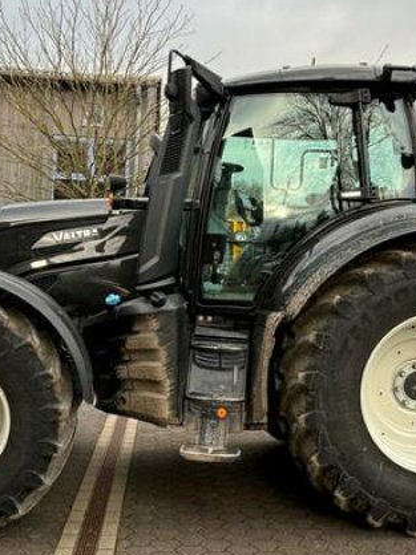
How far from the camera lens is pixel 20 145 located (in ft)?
60.5

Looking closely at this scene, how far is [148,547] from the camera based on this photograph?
11.3 ft

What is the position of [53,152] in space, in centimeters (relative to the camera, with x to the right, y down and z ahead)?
(-393, -319, 1740)

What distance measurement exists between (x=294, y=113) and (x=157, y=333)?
1491mm

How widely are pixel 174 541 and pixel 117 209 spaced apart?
194 centimetres

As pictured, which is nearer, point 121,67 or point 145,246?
point 145,246

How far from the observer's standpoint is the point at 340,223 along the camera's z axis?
3.91 m

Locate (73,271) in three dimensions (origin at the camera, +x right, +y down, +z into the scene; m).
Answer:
(-0.80, -0.03, 4.02)

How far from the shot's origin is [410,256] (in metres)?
3.66

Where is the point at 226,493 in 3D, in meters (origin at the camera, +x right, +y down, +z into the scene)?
(0.12, 1.38, 4.30)

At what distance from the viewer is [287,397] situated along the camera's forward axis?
3597 mm

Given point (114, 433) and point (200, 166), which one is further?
point (114, 433)

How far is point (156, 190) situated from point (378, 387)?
1.71 meters

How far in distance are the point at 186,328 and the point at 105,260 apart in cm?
65

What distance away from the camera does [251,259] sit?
3.94m

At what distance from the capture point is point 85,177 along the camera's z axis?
1644cm

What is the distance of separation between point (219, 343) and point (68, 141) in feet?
45.6

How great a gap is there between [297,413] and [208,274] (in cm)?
94

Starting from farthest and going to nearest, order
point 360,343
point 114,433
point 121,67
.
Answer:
point 121,67 > point 114,433 > point 360,343

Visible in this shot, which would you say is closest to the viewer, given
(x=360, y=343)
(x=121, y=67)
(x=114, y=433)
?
(x=360, y=343)

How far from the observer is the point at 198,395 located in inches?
146

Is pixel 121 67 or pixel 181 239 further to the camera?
pixel 121 67

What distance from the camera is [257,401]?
3707 millimetres
